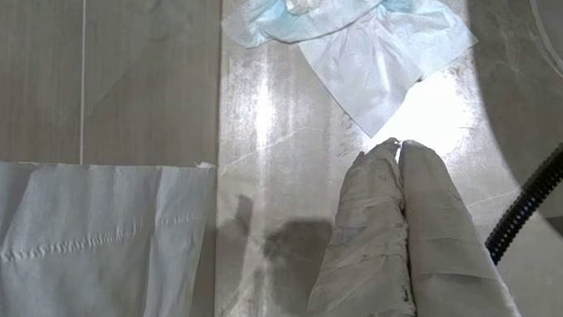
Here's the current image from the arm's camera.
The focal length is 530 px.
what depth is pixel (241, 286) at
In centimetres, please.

60.2

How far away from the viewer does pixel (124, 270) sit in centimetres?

20.0

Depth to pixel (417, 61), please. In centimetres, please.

59.1

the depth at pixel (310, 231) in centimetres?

59.7

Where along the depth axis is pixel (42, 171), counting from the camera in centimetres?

15.2

